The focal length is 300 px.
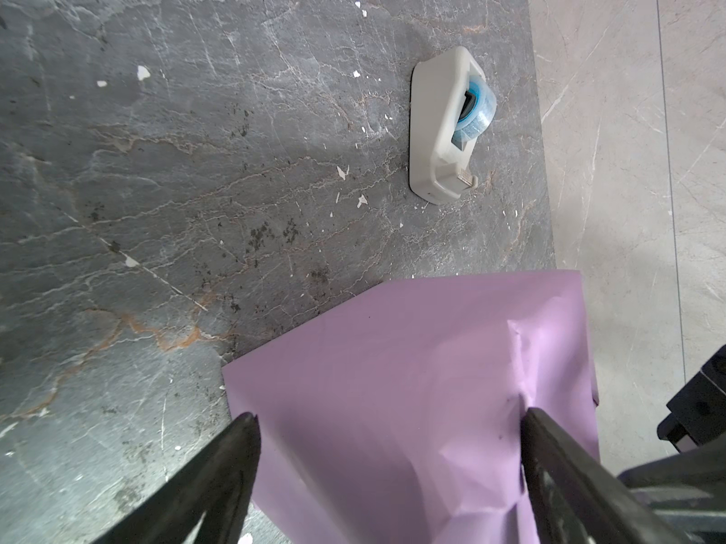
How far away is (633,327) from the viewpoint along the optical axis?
54.7cm

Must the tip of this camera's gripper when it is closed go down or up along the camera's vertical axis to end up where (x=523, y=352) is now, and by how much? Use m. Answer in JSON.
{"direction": "up", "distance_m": 0.022}

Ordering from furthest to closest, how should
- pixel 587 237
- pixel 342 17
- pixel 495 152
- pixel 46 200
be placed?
pixel 587 237 > pixel 495 152 > pixel 342 17 > pixel 46 200

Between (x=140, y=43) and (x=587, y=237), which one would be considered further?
(x=587, y=237)

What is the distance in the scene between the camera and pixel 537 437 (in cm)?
7.6

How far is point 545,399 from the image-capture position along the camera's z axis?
10.0 cm

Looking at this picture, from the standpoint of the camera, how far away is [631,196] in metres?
0.507

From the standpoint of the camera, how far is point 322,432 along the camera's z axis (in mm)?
97

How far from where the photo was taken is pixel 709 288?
18.06 inches

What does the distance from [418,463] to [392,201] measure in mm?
200

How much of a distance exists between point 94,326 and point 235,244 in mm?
62

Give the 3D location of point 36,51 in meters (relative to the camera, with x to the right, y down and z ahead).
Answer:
(-0.119, -0.076, 0.119)

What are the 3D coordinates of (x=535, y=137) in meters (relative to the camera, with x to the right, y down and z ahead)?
(0.312, -0.227, 0.510)

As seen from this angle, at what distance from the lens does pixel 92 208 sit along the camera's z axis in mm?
129

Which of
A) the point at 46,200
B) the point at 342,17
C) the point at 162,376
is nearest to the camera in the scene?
the point at 46,200

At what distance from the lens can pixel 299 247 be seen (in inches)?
7.48

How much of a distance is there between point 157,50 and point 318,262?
12.3 cm

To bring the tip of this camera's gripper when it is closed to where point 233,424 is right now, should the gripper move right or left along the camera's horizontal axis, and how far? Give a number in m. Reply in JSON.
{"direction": "left", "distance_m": 0.046}

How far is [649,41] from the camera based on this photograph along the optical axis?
448 millimetres

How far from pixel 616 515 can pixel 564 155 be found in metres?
0.682

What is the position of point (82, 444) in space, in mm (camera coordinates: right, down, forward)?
(-104, 61, 127)

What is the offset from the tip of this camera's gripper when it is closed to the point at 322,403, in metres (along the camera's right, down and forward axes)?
(-0.021, -0.007, 0.005)

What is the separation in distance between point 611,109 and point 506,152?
282 mm

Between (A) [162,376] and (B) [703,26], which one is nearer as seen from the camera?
(A) [162,376]

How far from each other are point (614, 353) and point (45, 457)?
0.780m

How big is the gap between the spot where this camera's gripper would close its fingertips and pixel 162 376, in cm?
10.6
